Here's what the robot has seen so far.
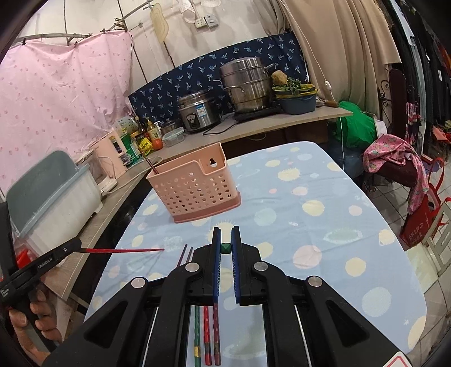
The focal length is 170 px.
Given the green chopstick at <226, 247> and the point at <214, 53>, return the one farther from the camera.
The point at <214, 53> is the farther one.
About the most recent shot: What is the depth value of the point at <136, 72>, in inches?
Looks like 45.0 inches.
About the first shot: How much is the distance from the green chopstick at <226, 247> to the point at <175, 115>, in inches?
approx 56.5 inches
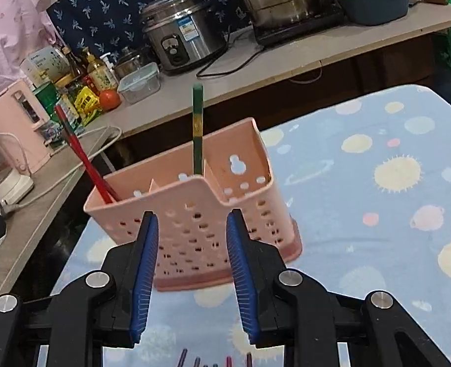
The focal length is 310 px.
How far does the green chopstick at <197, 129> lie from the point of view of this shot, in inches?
It's roughly 8.8 inches from the lens.
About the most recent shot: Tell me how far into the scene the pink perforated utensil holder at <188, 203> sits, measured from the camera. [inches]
Around 10.6 inches.
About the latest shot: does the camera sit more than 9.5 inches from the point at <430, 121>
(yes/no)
Yes
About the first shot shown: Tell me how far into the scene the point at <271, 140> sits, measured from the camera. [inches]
About 35.1 inches.
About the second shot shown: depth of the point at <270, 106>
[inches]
I'd estimate 31.8 inches.
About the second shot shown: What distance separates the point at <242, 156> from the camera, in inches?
I'd estimate 12.2 inches.
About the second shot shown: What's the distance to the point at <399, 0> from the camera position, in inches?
Roughly 23.5 inches from the viewpoint.
